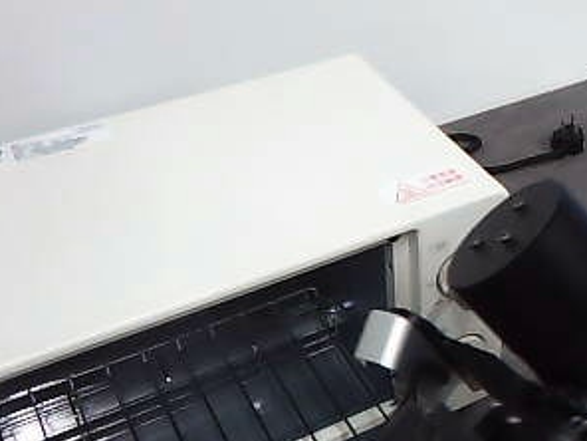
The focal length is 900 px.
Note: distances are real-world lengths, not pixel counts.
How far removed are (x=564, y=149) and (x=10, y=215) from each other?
571mm

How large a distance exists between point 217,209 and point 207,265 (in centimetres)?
5.0

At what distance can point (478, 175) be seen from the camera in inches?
20.71

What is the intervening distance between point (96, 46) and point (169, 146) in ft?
0.779

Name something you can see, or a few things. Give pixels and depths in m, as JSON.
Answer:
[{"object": "oven", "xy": [135, 213], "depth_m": 0.534}]

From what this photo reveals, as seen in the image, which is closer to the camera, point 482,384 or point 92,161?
point 482,384

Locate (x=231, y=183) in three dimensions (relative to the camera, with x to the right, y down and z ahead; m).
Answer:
(-0.037, -0.022, 0.549)

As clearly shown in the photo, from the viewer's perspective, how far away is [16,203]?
0.555m

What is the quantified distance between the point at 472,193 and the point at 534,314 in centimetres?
17.6

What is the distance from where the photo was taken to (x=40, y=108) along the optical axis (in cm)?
80.3

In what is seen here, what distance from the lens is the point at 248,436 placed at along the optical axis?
0.614 m

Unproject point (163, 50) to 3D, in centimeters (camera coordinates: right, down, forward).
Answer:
(-11.1, -14.7, 81.5)

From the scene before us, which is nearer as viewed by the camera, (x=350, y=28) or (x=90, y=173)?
(x=90, y=173)

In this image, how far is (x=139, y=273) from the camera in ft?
1.602

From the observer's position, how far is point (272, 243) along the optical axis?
0.496 meters

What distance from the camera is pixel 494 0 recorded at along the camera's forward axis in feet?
3.007

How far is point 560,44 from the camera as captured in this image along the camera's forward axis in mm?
984

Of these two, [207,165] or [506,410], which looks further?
[207,165]
